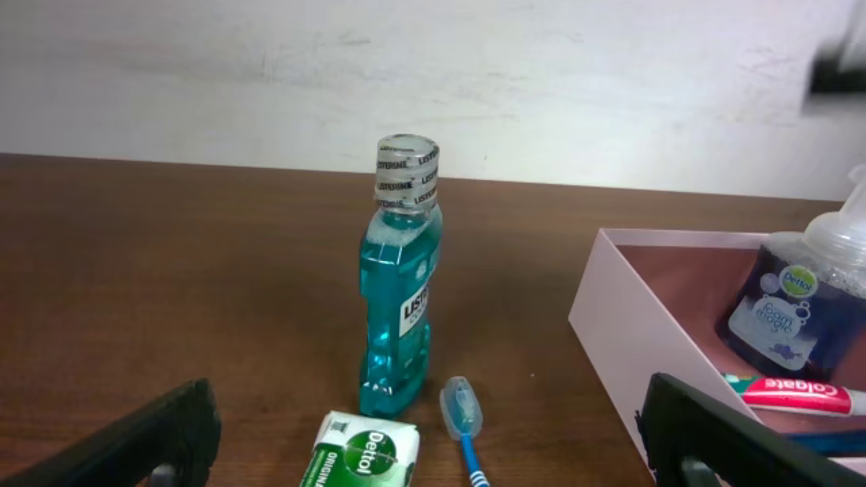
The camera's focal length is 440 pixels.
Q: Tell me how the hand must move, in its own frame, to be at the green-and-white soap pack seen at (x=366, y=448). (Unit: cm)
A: Shift 3.6cm left, 12.6cm down and 8.9cm forward.
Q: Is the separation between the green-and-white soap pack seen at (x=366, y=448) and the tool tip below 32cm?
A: Yes
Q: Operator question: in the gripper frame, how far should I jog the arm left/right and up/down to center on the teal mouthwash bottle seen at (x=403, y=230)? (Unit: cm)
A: You'd move 1.5cm left and 2.0cm down.
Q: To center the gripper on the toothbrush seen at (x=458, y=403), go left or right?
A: Right, that's it.
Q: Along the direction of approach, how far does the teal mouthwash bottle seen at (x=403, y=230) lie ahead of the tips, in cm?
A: 13.4cm from the fingertips.
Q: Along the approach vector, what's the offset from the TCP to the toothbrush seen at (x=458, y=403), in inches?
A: Approx. 5.2in.
